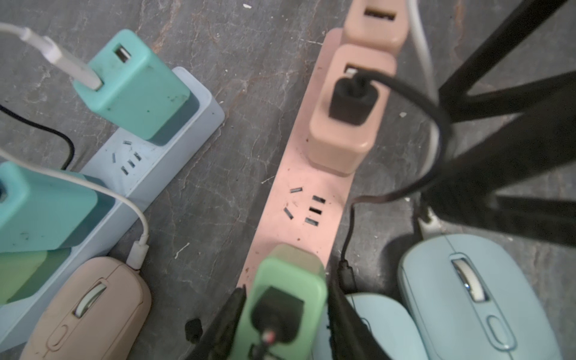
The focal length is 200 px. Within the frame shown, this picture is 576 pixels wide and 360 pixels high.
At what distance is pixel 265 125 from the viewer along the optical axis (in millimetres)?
163

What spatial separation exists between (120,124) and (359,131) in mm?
121

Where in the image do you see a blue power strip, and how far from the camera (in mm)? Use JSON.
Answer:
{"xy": [150, 168], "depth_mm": 139}

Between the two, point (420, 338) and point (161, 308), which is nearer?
point (420, 338)

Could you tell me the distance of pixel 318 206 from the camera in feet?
0.387

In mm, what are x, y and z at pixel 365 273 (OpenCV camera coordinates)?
(52, 57, 134)

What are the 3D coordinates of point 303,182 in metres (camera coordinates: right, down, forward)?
(0.010, 0.001, 0.121)

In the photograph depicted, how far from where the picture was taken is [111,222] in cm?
14.2

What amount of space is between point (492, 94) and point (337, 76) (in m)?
0.080

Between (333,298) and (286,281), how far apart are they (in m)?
0.027

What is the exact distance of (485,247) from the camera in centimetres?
10.8

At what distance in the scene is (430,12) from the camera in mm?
158

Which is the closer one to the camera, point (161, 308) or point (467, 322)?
point (467, 322)

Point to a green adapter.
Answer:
(288, 299)

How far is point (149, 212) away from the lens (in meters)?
0.164

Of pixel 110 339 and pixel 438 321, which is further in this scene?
pixel 110 339

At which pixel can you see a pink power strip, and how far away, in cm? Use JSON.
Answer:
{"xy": [308, 199], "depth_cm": 11.9}

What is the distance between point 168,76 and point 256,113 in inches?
2.67

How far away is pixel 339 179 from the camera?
11.9cm

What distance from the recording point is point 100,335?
4.86 inches
